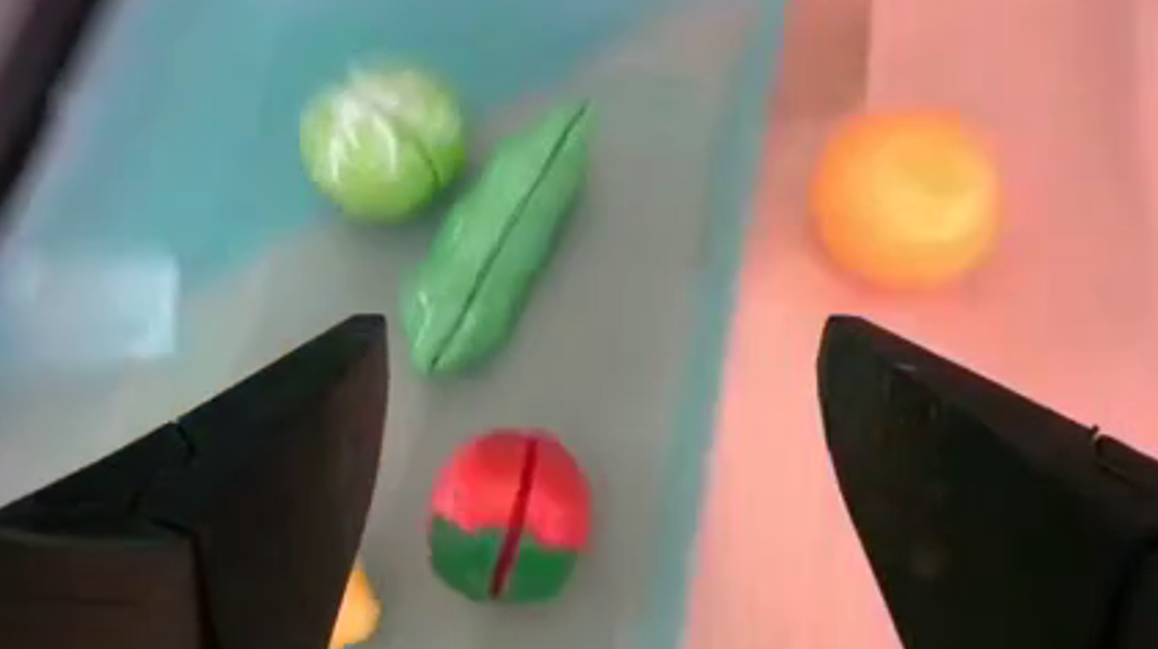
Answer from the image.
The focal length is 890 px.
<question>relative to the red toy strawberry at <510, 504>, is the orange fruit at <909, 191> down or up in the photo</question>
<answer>up</answer>
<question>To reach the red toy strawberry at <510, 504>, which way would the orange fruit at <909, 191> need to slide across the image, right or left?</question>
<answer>left</answer>
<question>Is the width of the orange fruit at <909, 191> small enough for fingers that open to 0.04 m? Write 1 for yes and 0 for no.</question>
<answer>0</answer>
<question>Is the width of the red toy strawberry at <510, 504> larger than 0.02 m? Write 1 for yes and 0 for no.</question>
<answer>1</answer>
